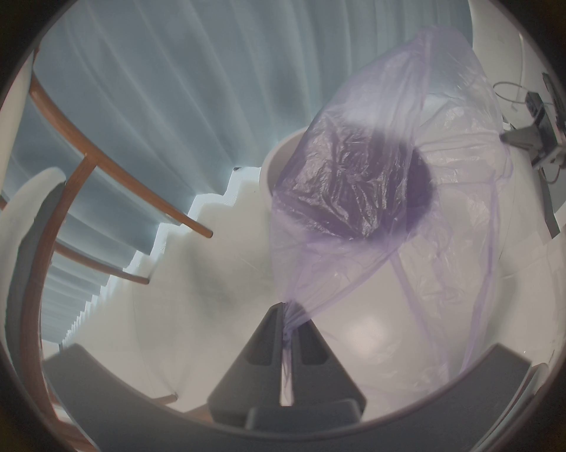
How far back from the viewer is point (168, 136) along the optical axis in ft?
0.965

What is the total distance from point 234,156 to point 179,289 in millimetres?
496

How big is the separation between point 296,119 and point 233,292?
1.921 feet

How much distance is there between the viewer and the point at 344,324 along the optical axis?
0.280 metres

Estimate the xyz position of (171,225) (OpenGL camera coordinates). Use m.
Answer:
(-0.476, 0.004, -0.567)

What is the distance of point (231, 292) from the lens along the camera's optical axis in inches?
14.90

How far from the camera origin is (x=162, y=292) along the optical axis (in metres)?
0.432

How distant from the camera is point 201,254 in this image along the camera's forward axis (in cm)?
46.1

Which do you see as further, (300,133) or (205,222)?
(205,222)

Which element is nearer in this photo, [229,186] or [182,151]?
[182,151]

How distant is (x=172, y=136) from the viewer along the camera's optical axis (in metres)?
0.297

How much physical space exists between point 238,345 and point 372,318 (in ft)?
1.044

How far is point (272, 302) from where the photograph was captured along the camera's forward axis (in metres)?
0.344

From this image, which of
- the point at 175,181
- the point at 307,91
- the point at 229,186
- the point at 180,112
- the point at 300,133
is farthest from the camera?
the point at 229,186

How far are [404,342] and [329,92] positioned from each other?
31.26 inches

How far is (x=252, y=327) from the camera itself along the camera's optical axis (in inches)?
12.70

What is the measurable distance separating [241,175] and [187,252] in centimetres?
36.4

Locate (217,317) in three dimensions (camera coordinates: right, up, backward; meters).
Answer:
(-0.174, -0.242, -0.353)

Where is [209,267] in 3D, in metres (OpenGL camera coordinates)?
(-0.224, -0.125, -0.432)

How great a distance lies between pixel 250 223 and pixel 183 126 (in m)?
0.337

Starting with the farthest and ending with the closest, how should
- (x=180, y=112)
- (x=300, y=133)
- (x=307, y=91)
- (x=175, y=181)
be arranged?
1. (x=175, y=181)
2. (x=307, y=91)
3. (x=180, y=112)
4. (x=300, y=133)

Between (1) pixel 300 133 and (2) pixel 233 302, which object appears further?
(2) pixel 233 302

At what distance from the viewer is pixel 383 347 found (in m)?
0.231
